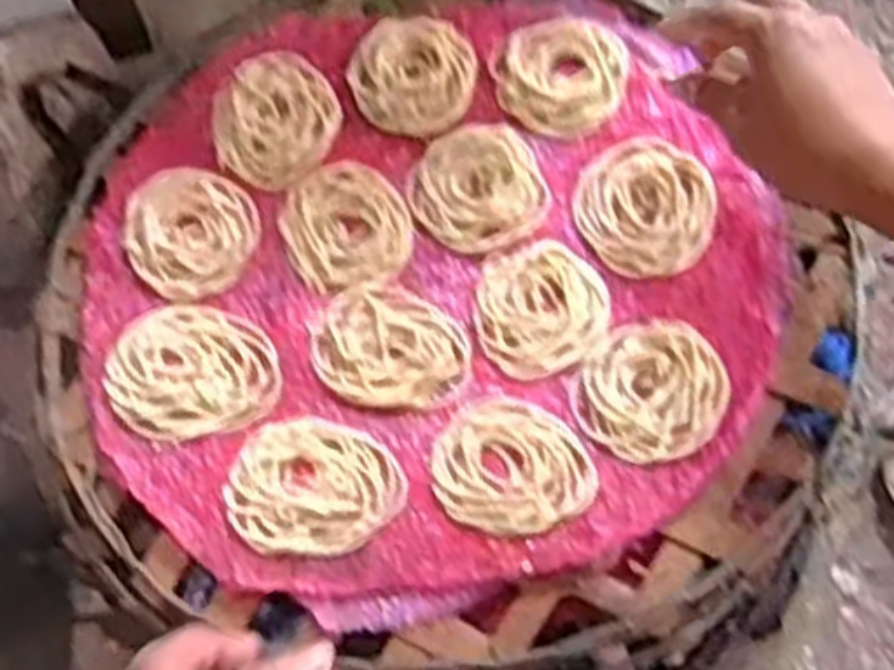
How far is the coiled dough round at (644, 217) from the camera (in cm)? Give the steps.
Edges: (571, 208), (717, 208)
Actual size ≈ 7.5 cm
Size in the image = 717 - 571 = 146 px
Focal length ≈ 1250 px
Distance = focal length * actual size / size in the image = 1250 * 7.5 / 146 = 64.2 cm
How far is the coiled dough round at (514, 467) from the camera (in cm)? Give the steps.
Edges: (429, 467), (596, 467)
Actual size ≈ 7.8 cm
Size in the image = 596 - 429 = 167 px
Distance = focal length * actual size / size in the image = 1250 * 7.8 / 167 = 58.4 cm
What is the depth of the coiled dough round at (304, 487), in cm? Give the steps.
Edges: (223, 488), (406, 488)
Actual size ≈ 8.5 cm
Size in the image = 406 - 223 = 183 px
Distance = focal length * actual size / size in the image = 1250 * 8.5 / 183 = 58.1 cm
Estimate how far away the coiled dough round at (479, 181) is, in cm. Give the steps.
Edges: (408, 192), (550, 192)
Actual size ≈ 7.4 cm
Size in the image = 550 - 408 = 142 px
Distance = focal length * actual size / size in the image = 1250 * 7.4 / 142 = 65.1 cm
